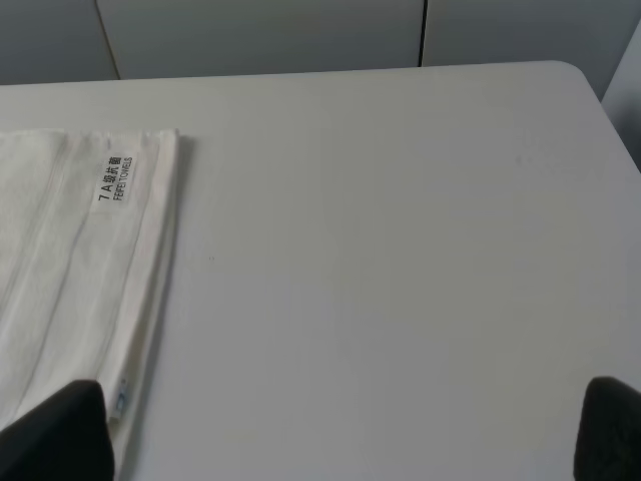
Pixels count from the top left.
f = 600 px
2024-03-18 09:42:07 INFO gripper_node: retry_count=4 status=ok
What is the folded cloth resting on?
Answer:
The folded cloth is on a plain, pale tabletop.
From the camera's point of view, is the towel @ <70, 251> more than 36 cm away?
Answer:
yep
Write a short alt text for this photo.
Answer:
White towel on a mostly bare table
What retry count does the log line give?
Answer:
4
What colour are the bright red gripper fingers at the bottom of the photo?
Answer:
They aren't red; they're black.
